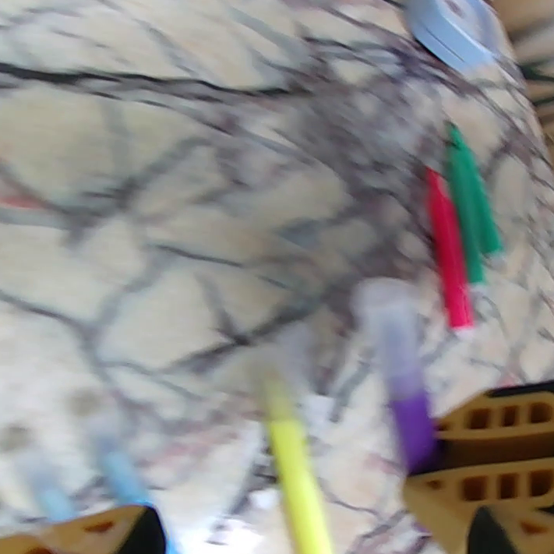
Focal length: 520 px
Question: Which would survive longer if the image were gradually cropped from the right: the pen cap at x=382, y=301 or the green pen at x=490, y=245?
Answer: the pen cap

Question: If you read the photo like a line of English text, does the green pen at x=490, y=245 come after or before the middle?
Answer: after

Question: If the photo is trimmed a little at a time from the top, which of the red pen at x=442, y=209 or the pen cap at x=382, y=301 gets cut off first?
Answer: the red pen

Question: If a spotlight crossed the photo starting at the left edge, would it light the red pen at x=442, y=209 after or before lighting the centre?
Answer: after

